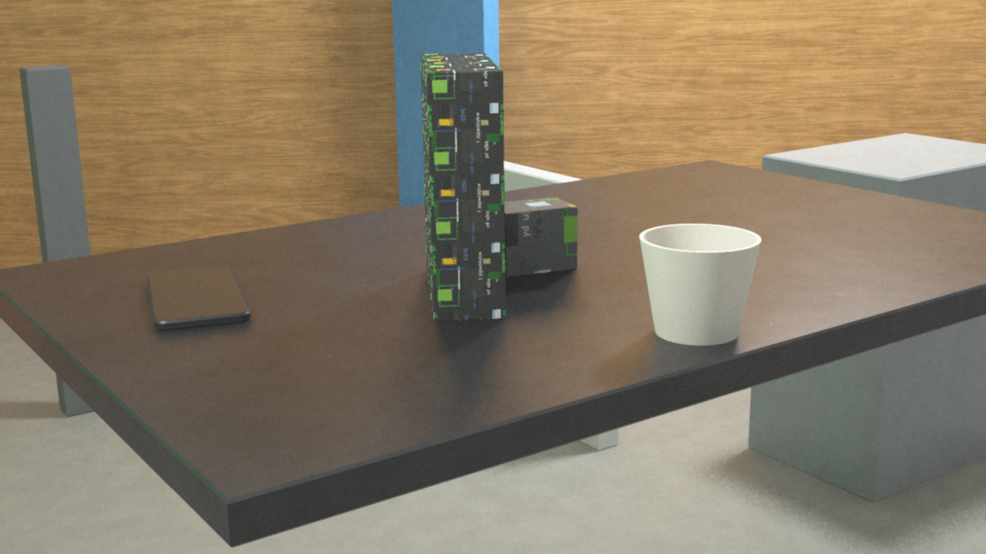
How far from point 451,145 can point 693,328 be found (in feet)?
0.767

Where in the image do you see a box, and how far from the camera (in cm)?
[540, 236], 108.7 cm

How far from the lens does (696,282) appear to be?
0.873 metres

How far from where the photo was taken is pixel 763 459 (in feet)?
8.556

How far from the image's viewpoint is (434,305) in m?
0.956

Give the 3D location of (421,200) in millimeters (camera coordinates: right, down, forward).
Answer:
(-231, -249, 3835)

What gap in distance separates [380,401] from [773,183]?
0.841 metres

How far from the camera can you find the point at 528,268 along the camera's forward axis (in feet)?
3.576

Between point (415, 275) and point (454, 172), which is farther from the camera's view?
point (415, 275)

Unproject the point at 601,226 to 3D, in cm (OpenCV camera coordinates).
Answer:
(11.8, -5.4, 127.5)

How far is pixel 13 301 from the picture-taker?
1.032 meters

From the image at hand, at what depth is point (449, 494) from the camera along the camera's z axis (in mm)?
2463

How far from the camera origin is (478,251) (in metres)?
0.947

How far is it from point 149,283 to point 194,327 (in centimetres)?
12.5

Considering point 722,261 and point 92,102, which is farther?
point 92,102

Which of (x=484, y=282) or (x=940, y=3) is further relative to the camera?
(x=940, y=3)

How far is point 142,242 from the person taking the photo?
400.3 cm

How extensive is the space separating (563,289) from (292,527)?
425mm
